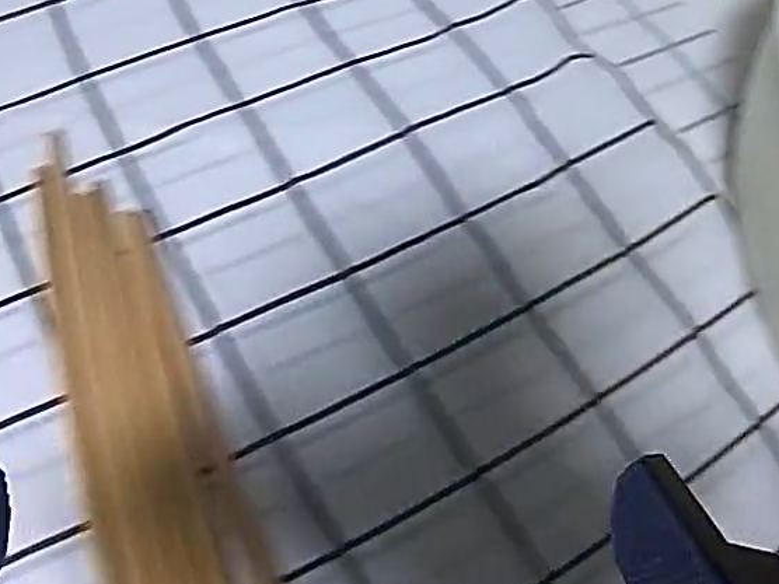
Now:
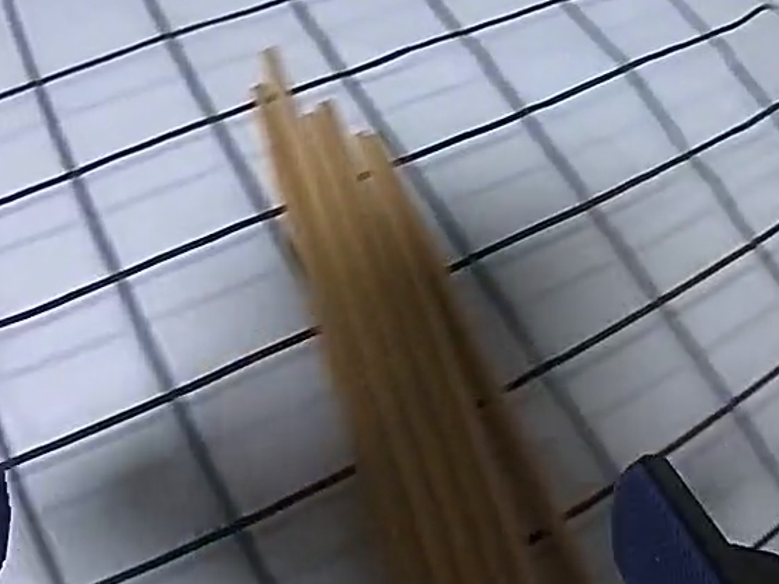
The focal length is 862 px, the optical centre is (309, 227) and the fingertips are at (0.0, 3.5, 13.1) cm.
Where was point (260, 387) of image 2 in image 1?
[25, 443]
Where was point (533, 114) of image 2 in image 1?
[300, 184]
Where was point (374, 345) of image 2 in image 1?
[108, 415]
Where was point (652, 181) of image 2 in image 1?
[418, 247]
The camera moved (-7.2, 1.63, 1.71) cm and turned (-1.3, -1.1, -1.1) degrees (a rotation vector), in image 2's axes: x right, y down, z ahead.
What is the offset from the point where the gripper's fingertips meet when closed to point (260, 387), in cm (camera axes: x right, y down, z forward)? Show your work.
In image 1: (25, 443)
Lens distortion: too large to triangulate
Depth by eye ≈ 22.6 cm
Right of the camera = (x − centre x) × depth / focal length = (260 − 309) × 22.6 / 862 = -1.3 cm
Down from the camera = (y − centre y) × depth / focal length = (387 − 227) × 22.6 / 862 = 4.2 cm
From the fingertips = (right, down, depth) − fingertips = (-1.3, 4.2, 22.6) − (0.0, 3.5, 13.1) = (-1.3, 0.7, 9.5) cm
Between the fingers? no
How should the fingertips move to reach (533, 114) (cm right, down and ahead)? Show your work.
In image 1: (300, 184)
Lens distortion: small
With the camera's turn undone = (300, 184) rotated by (1.3, 1.1, 1.1) degrees = (318, 164)
Parallax in x = 318 − 533 = -215 px
Pixels from centre = 318 − 309 = 9 px
Depth = (focal length × move right − pixels from centre × move ahead) / parallax = (862 × (-7.2) − 9 × 1.71) / (-215) = (-6206.4 − 15.39) / (-215) = -6221.79 / (-215) = 28.9 cm
Right of the camera ≈ 7.7 cm
Down from the camera ≈ -3.9 cm
From the fingertips = (right, down, depth) − fingertips = (7.7, -3.9, 28.9) − (0.0, 3.5, 13.1) = (7.7, -7.4, 15.8) cm
Between the fingers? no
